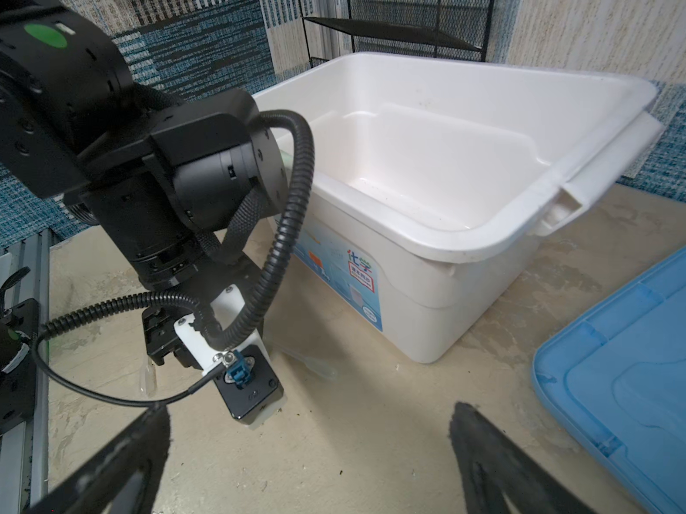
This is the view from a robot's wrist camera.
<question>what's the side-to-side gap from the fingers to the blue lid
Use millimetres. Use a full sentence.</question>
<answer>To be in line with the blue lid, the fingertips should slide 262 mm to the right.</answer>
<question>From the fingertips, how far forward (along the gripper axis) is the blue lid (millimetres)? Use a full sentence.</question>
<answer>The axial distance from the jaws to the blue lid is 107 mm.</answer>
